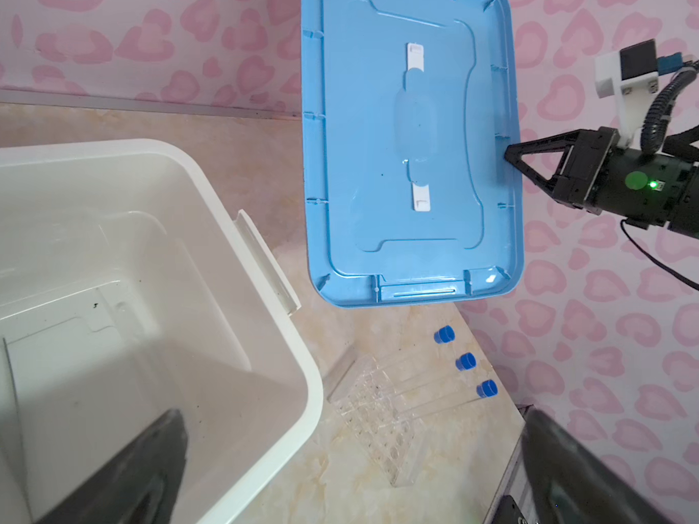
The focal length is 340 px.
To push the white handle closer to the blue lid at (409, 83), which way in the camera image should the gripper shove it, right or left?
right
If the blue lid were mistakenly moved to exactly where the white handle is, would it shift to the left or right?
left
